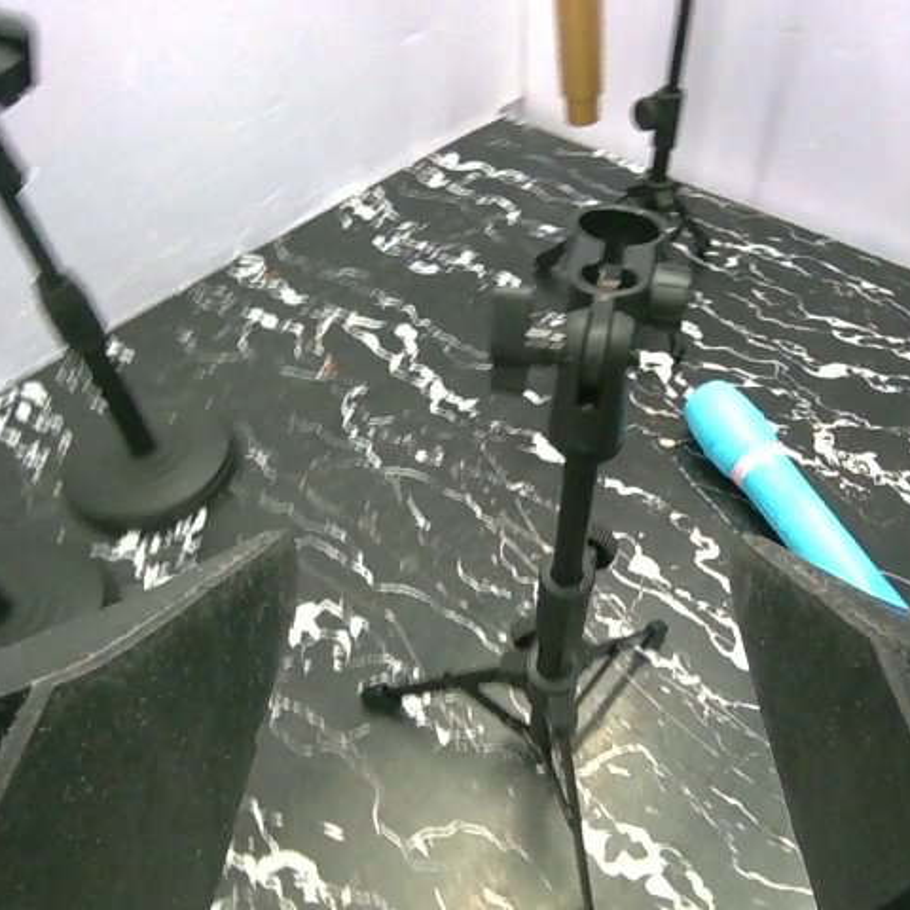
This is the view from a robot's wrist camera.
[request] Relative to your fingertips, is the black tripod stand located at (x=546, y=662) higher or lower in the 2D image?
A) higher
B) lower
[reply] B) lower
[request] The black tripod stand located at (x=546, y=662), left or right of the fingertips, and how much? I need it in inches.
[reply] 0.4 inches to the right
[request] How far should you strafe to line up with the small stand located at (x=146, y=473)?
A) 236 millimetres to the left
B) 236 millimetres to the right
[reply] A) 236 millimetres to the left
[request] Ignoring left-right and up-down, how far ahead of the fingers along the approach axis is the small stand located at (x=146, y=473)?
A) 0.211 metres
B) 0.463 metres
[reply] A) 0.211 metres
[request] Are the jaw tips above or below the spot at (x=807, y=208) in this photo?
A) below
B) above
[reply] A) below
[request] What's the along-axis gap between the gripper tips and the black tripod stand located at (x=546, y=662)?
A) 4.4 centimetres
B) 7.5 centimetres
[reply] A) 4.4 centimetres
